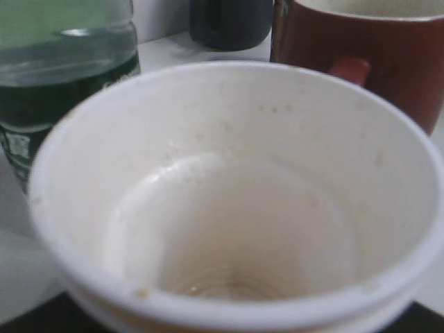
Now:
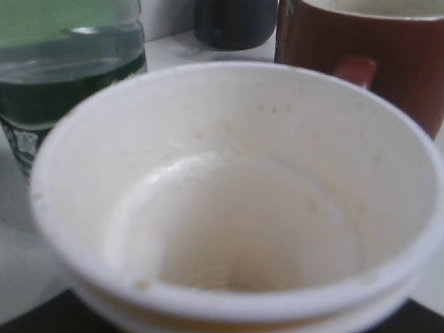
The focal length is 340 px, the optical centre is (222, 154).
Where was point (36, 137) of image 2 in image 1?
[28, 139]
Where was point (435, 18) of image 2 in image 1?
[428, 18]
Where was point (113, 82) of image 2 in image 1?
[106, 84]
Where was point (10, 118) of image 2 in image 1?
[2, 120]
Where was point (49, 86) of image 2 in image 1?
[41, 88]
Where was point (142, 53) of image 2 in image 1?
[135, 55]
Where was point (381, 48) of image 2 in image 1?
[375, 49]
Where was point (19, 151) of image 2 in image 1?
[12, 154]
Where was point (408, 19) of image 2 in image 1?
[401, 19]
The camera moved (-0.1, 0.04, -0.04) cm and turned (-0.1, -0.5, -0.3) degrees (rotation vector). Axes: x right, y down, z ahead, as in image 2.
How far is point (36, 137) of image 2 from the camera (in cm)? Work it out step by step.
Match in image 1: (28, 139)
Lens distortion: small
With the camera's turn undone = (28, 139) rotated by (0.1, 0.5, 0.3) degrees = (32, 137)
Shift in x = 32 − 36 = -4 px, too small to triangulate
Depth by eye ≈ 11.6 cm
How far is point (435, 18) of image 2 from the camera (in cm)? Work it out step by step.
Match in image 1: (428, 18)
Lens distortion: small
With the camera's turn undone = (428, 18) rotated by (0.1, 0.5, 0.3) degrees = (433, 18)
Shift in x = 433 − 435 = -2 px, too small to triangulate
Depth by eye ≈ 13.7 cm
